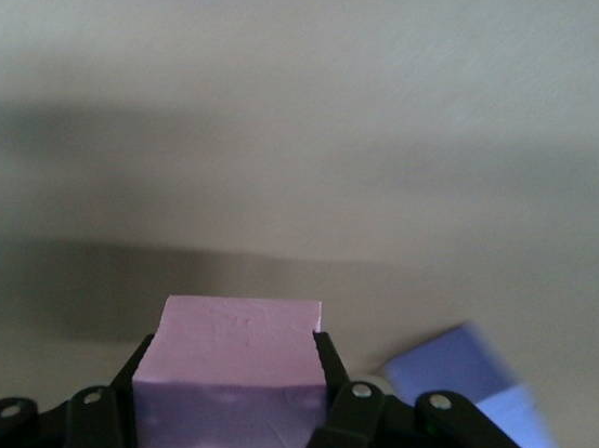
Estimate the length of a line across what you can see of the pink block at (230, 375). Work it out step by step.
Physical size ≈ 5.5 cm
Opposite edges: (134, 375), (323, 375)
Size in pixels = 323 − 134 = 189 px
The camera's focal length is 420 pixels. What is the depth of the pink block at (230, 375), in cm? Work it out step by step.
Depth = focal length × physical size ÷ size in pixels = 420 × 5.5 ÷ 189 = 12.2 cm
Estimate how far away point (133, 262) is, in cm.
25.9
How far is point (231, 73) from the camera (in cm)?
23.0
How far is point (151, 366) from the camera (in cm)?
12.5
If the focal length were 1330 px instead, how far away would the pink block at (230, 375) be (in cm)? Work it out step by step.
Depth = focal length × physical size ÷ size in pixels = 1330 × 5.5 ÷ 189 = 38.7 cm
